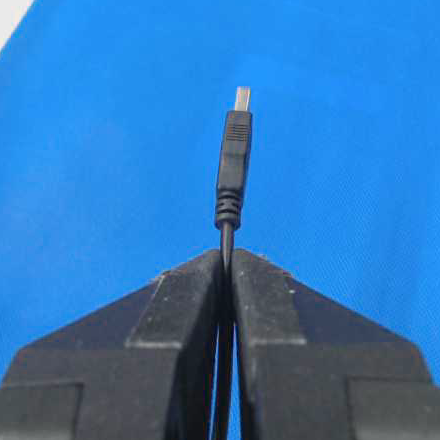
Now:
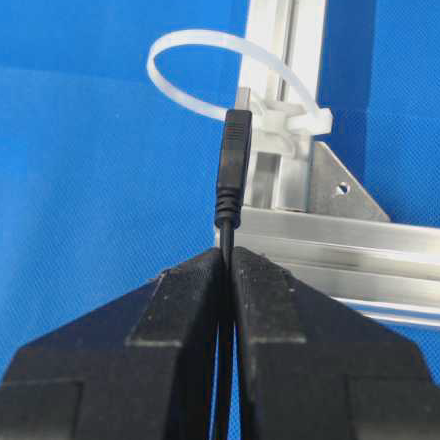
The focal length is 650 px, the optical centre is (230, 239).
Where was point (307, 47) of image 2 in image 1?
out of view
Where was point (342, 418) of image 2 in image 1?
on the gripper
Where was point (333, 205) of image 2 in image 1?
out of view
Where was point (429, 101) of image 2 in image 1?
out of view
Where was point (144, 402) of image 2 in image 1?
on the gripper
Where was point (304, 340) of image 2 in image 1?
on the gripper
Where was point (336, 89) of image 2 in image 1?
out of view
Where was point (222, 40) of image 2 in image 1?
out of view
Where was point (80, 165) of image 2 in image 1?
out of view
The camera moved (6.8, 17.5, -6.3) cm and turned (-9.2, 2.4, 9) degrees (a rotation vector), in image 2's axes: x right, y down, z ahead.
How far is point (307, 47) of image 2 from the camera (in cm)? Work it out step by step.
Same point in image 1: out of view, so can't triangulate
Estimated depth ≈ 24.2 cm
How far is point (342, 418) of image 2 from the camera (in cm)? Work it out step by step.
Same point in image 1: it moves with the camera, so can't triangulate
Estimated depth ≈ 7.0 cm
